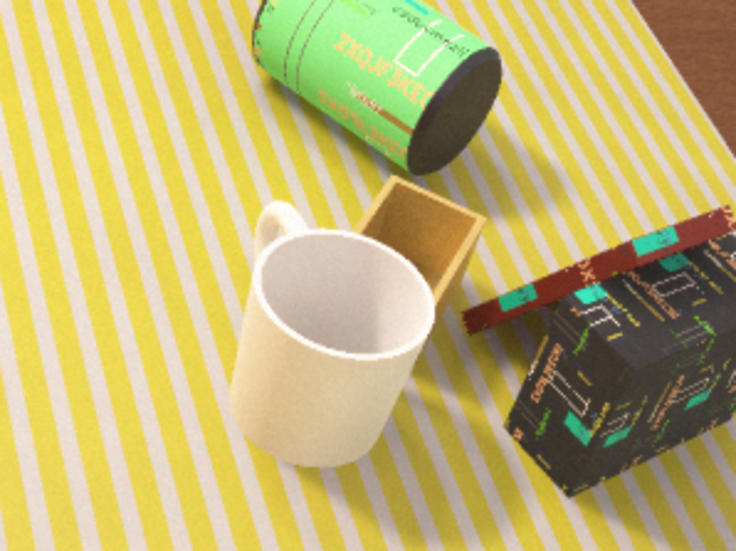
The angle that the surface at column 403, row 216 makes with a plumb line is 0 deg.
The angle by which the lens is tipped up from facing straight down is 50 deg.
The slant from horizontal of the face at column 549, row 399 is 90 deg.
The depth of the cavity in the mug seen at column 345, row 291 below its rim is 2.5 inches.
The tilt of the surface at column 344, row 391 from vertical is 3 deg.
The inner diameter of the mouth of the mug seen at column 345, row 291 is 2.7 inches.
